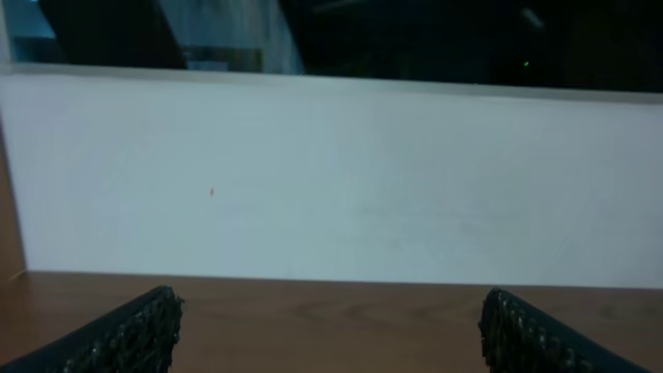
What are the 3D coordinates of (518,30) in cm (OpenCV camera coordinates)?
(33.1, -28.1, 59.7)

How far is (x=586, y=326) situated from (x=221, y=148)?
681mm

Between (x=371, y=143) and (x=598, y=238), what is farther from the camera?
(x=598, y=238)

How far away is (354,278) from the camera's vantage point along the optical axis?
647mm

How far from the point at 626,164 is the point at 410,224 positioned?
421 millimetres

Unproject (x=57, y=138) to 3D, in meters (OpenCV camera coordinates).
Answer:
(-0.482, -0.085, 0.580)

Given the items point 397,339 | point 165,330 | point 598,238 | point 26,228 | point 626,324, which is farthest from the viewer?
point 598,238

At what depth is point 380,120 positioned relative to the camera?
1.925ft

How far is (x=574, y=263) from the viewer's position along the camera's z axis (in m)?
0.664

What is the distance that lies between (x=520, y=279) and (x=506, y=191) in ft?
0.616

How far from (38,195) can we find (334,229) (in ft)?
1.765

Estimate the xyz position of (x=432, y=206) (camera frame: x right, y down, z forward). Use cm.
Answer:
(18.2, 3.6, 62.2)

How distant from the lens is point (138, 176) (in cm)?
59.7

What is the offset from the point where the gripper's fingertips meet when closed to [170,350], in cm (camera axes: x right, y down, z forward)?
(-4.4, 1.1, -0.4)

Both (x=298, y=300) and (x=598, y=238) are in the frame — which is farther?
(x=598, y=238)

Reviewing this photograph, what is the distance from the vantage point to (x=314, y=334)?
495 millimetres

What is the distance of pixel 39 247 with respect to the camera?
0.624 metres

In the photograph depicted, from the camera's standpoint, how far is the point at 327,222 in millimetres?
622

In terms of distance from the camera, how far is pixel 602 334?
52.9cm

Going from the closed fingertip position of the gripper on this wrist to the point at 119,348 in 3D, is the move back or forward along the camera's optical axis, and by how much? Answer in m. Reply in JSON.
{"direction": "back", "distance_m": 0.026}

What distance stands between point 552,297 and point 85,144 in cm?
89.5

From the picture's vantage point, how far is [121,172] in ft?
1.951

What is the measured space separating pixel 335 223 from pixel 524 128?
15.00 inches

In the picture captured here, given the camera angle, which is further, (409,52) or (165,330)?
(409,52)

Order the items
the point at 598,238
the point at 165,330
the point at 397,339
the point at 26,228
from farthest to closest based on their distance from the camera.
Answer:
1. the point at 598,238
2. the point at 26,228
3. the point at 397,339
4. the point at 165,330

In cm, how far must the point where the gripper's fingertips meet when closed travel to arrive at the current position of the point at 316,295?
52.6

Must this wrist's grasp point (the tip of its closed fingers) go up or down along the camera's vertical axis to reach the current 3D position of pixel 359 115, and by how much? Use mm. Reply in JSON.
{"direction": "up", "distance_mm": 158}
